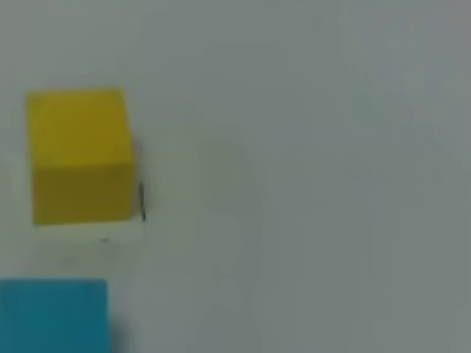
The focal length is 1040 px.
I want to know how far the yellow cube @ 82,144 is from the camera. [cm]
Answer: The depth of the yellow cube @ 82,144 is 40.4 centimetres.
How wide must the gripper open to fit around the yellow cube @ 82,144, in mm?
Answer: For the yellow cube @ 82,144, the width is 40 millimetres.
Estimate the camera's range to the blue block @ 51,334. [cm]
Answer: From the lens, the blue block @ 51,334 is about 35.4 centimetres away.
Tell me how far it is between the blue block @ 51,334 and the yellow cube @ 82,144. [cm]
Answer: Going straight from the blue block @ 51,334 to the yellow cube @ 82,144 covers 8.4 centimetres.
